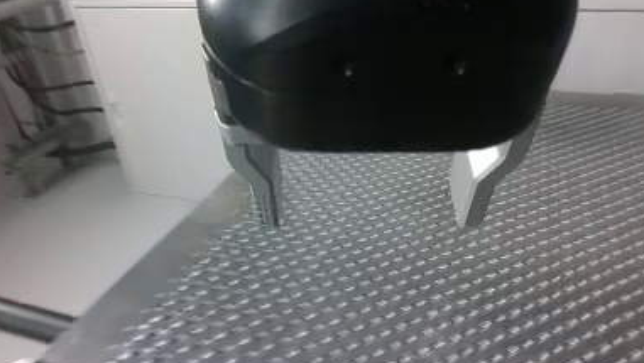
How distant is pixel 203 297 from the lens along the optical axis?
0.43 meters

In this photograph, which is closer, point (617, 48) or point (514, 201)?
point (514, 201)

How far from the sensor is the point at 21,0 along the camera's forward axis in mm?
2085

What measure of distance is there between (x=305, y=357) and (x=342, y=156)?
1.056 ft

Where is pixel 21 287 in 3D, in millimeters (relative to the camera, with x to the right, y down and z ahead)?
(-989, 351, 1698)

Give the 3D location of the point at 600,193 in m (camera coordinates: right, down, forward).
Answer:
(0.290, 0.012, 0.532)

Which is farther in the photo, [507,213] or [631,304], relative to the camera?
[507,213]

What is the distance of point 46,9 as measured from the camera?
221.7 centimetres

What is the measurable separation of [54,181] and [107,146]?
0.27m

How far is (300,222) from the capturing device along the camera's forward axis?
52.3 centimetres

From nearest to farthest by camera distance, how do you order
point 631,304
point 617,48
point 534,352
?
1. point 534,352
2. point 631,304
3. point 617,48

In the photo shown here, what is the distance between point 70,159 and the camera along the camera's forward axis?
2.43 meters

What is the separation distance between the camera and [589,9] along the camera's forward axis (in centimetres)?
114.7

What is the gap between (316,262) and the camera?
0.46 m

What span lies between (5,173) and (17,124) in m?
0.22

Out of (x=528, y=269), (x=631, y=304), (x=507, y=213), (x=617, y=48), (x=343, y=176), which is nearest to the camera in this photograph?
(x=631, y=304)

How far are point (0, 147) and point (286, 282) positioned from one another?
239.5cm

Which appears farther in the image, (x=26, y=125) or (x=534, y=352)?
(x=26, y=125)

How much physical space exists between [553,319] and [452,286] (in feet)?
0.26

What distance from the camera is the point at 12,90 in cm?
225.2

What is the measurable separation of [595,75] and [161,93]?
133.7 cm

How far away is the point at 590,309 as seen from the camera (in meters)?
0.39

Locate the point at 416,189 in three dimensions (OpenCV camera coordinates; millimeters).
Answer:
(104, 9, 564)
